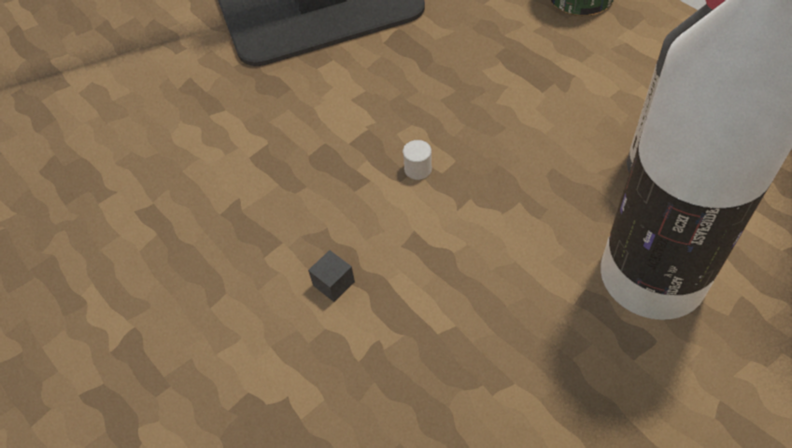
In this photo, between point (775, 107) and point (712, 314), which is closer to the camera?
point (775, 107)

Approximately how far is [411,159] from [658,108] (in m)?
0.27

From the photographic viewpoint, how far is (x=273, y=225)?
2.208 ft

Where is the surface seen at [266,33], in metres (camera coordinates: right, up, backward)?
(-0.144, 0.213, -0.812)

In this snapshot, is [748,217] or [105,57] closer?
[748,217]

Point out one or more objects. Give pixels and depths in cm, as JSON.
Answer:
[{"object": "cylinder", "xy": [417, 160], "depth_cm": 67.1}]

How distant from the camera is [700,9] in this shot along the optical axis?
21.36 inches

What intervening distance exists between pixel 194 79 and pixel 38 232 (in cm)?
22.8

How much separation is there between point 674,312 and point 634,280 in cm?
5.0

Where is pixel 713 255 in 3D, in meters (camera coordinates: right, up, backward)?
(0.225, -0.022, -0.517)

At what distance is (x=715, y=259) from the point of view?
20.64 inches

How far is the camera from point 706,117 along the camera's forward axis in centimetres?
41.4

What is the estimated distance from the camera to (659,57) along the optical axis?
579 mm

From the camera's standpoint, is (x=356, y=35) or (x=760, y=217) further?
(x=356, y=35)

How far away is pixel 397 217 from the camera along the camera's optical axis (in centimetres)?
67.0

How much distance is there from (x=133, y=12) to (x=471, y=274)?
1.744 ft

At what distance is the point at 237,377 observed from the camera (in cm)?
58.9

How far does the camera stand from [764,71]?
1.283 ft
